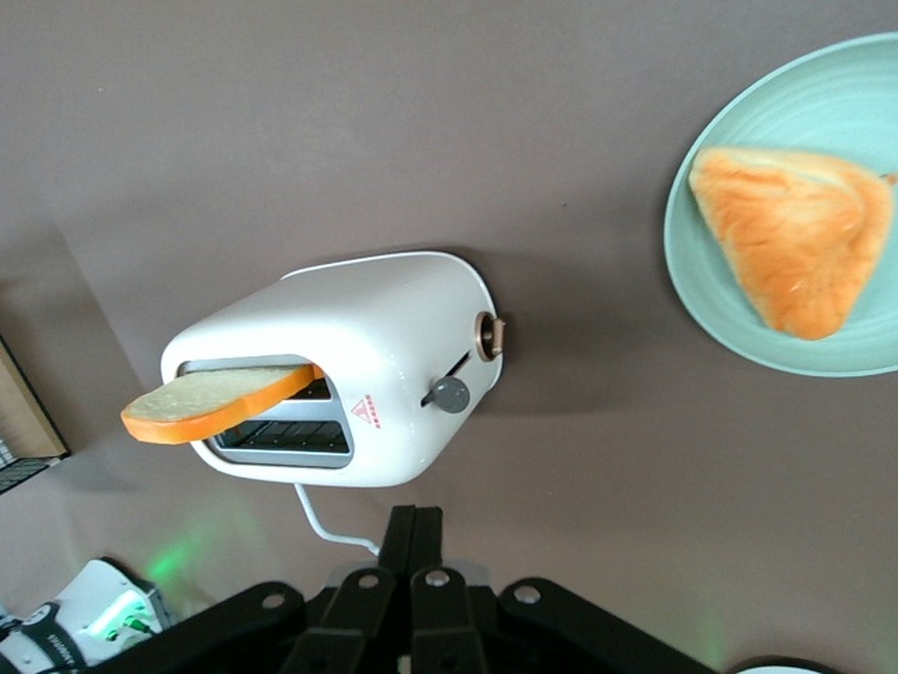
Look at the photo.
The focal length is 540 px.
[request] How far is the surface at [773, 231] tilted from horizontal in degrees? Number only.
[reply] 8
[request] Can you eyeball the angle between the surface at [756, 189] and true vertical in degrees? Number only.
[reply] 70
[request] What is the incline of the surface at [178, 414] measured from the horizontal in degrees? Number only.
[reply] 89
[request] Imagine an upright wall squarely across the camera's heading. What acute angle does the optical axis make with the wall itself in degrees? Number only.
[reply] 34
